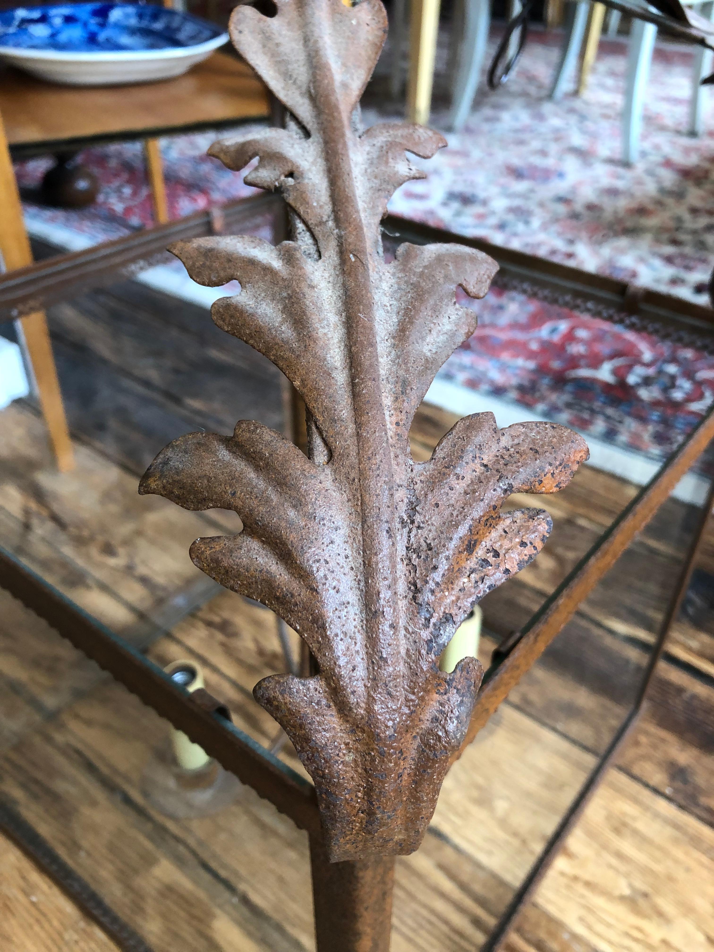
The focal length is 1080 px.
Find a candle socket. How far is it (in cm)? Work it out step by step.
Location: (187, 767)
Opposite edges: (179, 661), (190, 817)
Apparent span = sqrt((190 - 179)**2 + (817 - 661)**2) = 156 px
Actual span ~ 9.5 cm
Distance from the camera = focal length * actual span / apparent span = 1080 * 9.5 / 156 = 65.8 cm
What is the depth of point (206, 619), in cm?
80.0
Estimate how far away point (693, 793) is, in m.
0.74
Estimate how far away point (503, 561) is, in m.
0.46
